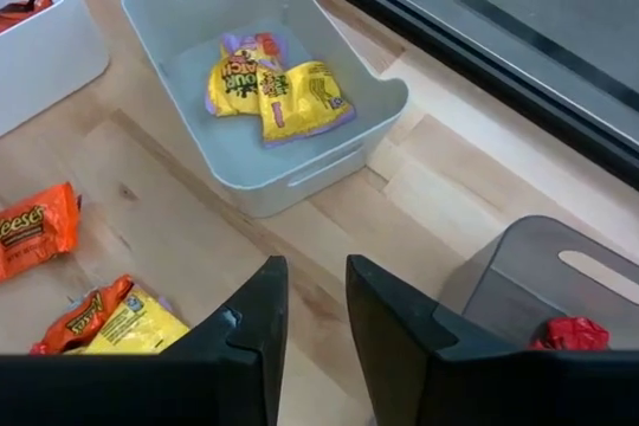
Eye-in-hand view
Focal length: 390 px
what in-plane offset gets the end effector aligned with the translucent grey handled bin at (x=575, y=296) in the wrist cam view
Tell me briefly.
182 millimeters right and 88 millimeters down, roughly.

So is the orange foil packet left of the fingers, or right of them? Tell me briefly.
I'd say left.

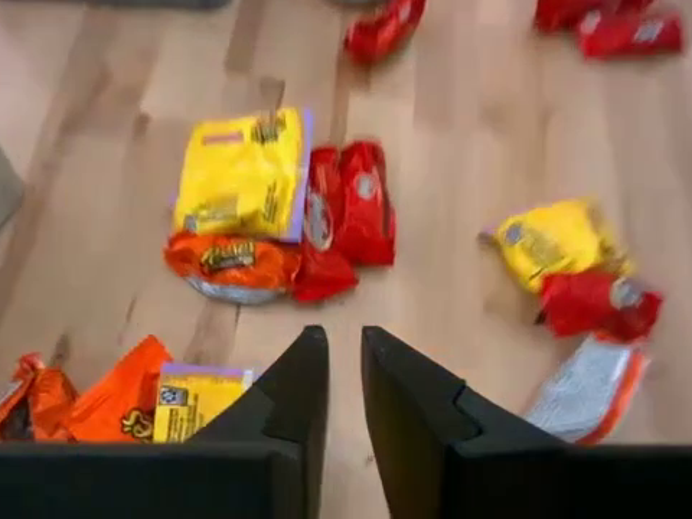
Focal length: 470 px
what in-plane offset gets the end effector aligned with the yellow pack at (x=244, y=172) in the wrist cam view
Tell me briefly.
42 millimeters left and 16 millimeters up, roughly.

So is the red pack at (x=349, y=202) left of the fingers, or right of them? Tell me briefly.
I'd say right.

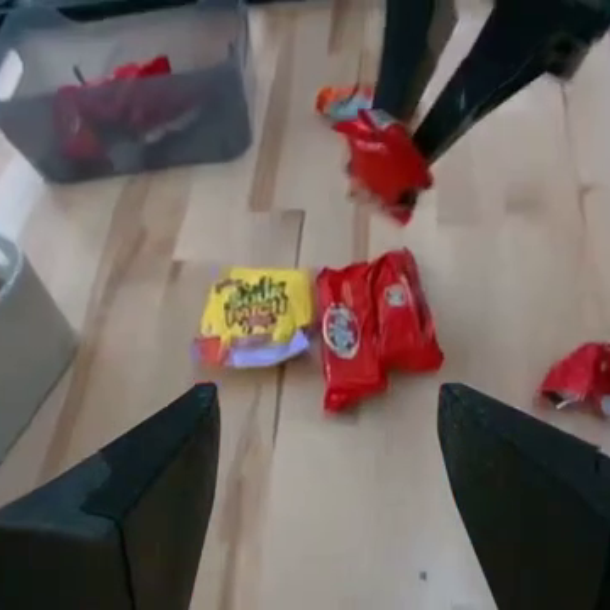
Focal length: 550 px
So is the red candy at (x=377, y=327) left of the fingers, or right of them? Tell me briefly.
I'd say right.

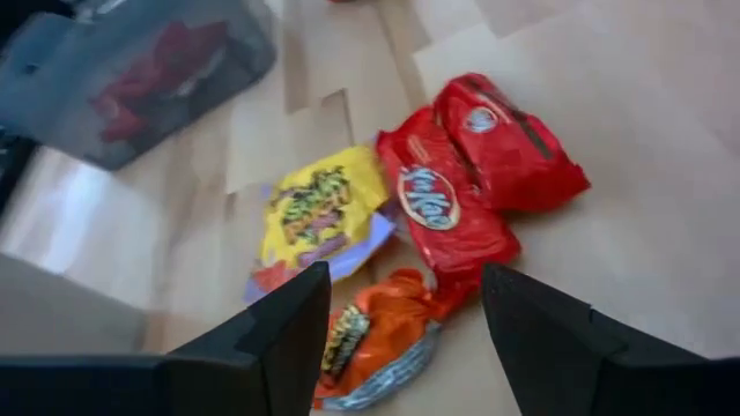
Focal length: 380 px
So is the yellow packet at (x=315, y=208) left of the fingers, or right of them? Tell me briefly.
I'd say left.

